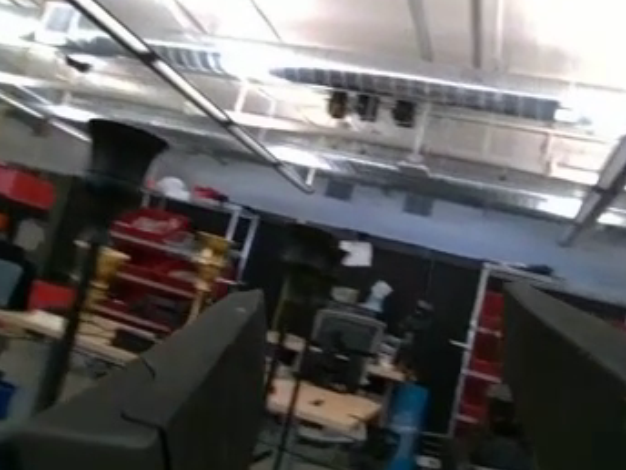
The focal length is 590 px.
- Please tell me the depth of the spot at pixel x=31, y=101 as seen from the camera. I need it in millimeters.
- 5252 millimeters or so.
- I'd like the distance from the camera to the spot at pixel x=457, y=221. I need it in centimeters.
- Roughly 505.8 centimeters.
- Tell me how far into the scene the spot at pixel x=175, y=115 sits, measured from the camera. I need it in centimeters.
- It's 531.0 centimeters away.
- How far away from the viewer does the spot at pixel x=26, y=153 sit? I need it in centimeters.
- Around 517.6 centimeters.
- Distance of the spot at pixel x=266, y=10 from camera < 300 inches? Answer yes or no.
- Yes
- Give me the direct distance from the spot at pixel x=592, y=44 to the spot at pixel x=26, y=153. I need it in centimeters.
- ~453.1 centimeters
